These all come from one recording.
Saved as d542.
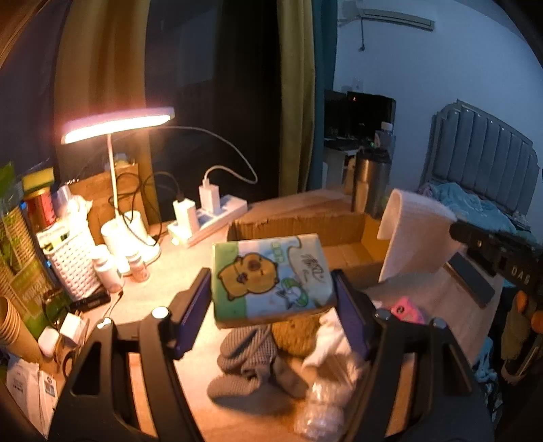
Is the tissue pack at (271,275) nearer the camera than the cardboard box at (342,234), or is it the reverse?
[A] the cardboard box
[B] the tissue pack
[B] the tissue pack
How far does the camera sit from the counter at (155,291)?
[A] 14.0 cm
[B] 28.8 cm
[B] 28.8 cm
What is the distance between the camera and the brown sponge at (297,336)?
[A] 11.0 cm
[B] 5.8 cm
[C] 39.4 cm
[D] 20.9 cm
[D] 20.9 cm
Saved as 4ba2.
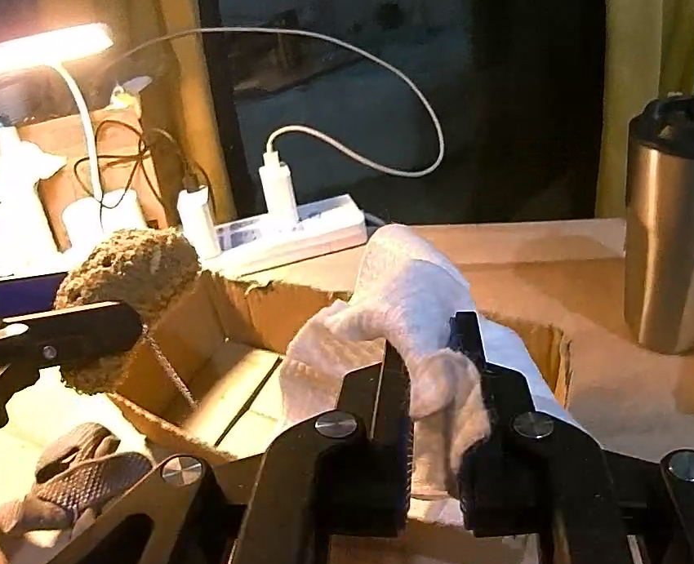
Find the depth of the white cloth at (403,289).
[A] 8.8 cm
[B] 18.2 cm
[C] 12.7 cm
[C] 12.7 cm
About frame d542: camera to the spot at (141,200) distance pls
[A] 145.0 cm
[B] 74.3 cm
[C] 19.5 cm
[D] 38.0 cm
[D] 38.0 cm
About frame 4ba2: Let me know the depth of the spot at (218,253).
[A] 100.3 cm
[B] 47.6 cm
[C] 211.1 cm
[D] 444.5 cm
[B] 47.6 cm
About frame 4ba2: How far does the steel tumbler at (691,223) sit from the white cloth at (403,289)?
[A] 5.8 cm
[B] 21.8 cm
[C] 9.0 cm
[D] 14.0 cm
[B] 21.8 cm
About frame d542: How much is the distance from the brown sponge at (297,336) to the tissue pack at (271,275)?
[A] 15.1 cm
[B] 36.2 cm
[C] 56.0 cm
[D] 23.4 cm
[A] 15.1 cm
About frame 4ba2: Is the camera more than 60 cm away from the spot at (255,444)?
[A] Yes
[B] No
[B] No
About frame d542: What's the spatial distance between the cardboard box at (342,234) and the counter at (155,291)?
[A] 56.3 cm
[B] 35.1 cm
[B] 35.1 cm
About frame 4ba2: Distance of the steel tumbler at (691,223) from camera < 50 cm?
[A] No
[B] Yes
[B] Yes
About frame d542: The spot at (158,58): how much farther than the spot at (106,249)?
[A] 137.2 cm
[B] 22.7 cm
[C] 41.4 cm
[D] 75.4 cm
[B] 22.7 cm
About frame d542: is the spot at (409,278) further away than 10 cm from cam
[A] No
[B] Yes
[B] Yes
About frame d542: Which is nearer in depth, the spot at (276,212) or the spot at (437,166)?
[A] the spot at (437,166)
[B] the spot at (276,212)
[B] the spot at (276,212)
